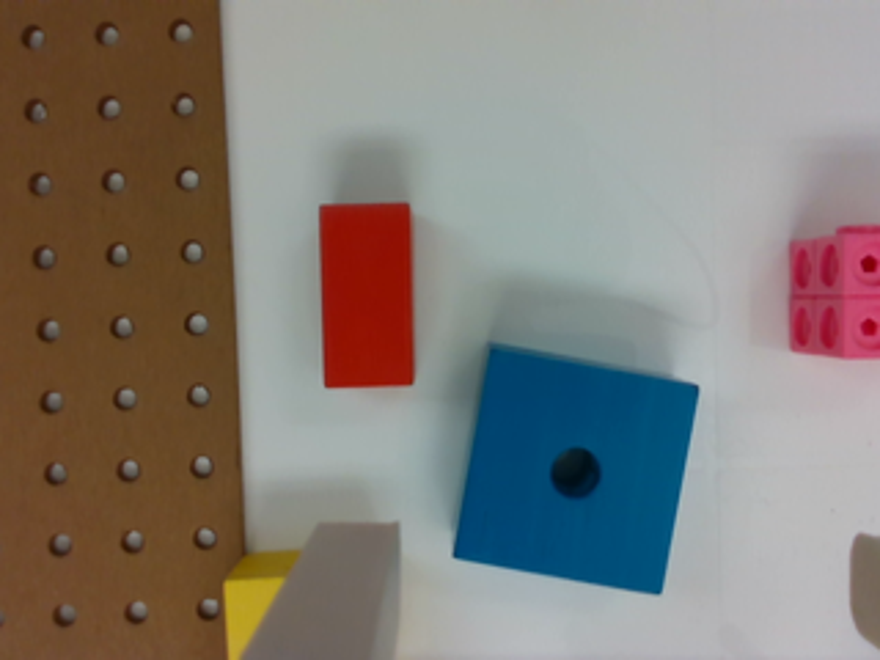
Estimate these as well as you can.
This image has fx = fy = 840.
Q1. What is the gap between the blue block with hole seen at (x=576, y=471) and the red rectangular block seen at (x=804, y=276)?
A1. approx. 5.1 cm

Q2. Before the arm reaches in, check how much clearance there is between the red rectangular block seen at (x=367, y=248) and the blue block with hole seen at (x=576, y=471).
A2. approx. 2.2 cm

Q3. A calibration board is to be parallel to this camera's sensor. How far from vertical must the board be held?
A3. approx. 89 deg

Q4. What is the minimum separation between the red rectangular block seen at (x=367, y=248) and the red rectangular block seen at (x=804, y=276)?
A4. approx. 13.0 cm

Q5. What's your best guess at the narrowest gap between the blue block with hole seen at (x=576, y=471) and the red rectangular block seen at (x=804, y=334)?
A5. approx. 4.2 cm

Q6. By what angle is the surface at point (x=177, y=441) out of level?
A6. approx. 1 deg

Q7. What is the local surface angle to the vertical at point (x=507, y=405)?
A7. approx. 89 deg

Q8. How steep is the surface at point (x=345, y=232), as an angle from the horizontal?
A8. approx. 1 deg

